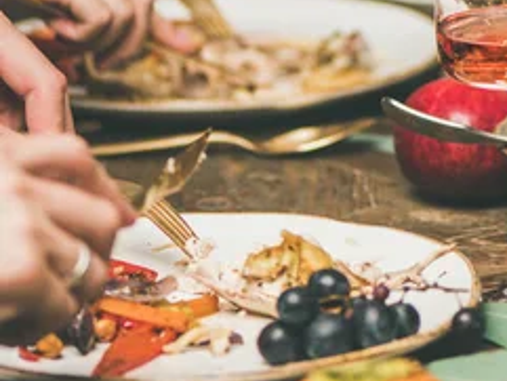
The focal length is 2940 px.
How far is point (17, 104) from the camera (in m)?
1.42
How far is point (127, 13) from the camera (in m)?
1.58
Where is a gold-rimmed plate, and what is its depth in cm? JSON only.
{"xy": [291, 22], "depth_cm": 181.1}
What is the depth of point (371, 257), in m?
1.33
